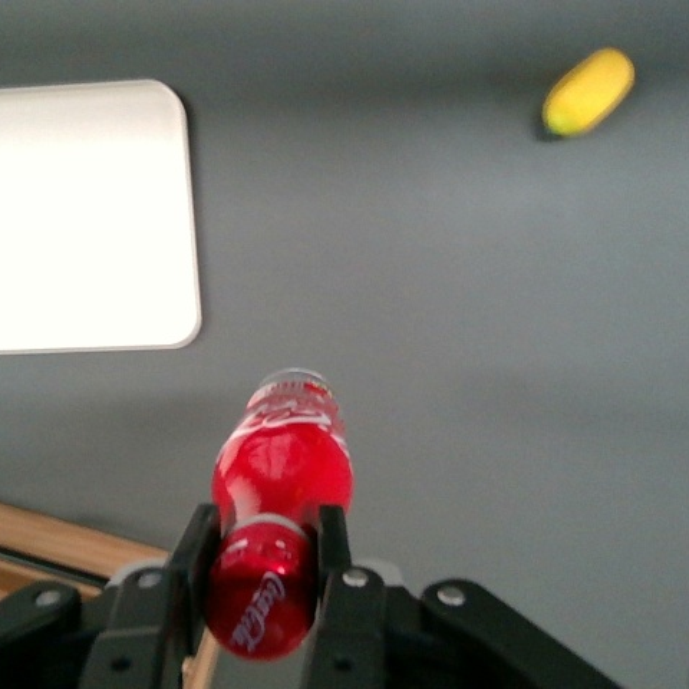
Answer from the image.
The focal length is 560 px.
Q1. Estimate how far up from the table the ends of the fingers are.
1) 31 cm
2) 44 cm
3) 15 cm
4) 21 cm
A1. 2) 44 cm

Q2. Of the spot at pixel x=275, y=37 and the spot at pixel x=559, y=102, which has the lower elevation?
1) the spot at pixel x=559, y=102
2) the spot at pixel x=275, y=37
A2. 2) the spot at pixel x=275, y=37

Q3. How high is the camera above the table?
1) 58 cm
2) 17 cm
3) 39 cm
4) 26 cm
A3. 1) 58 cm

